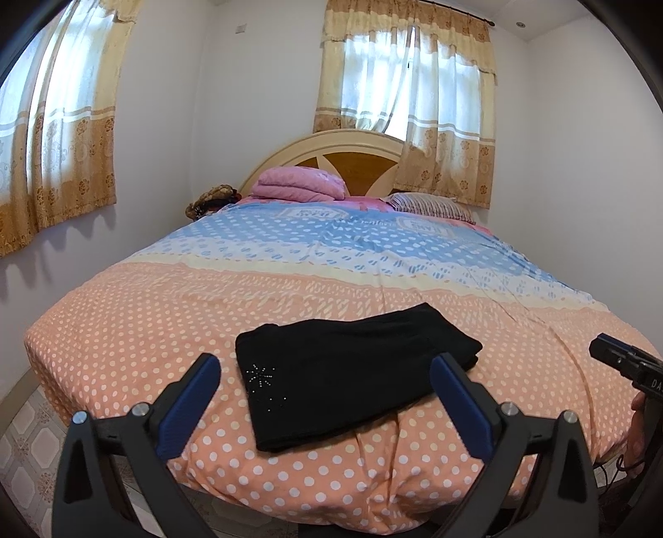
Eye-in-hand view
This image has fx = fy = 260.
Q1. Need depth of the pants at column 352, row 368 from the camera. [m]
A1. 0.277 m.

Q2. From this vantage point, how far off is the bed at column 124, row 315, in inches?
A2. 14.1 in.

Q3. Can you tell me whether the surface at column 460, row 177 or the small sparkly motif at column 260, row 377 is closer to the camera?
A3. The small sparkly motif at column 260, row 377.

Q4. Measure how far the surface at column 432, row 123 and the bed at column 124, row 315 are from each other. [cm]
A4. 209.5 cm.

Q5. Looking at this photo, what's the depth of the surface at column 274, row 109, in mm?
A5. 1677 mm.

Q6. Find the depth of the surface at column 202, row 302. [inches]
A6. 17.0 in.

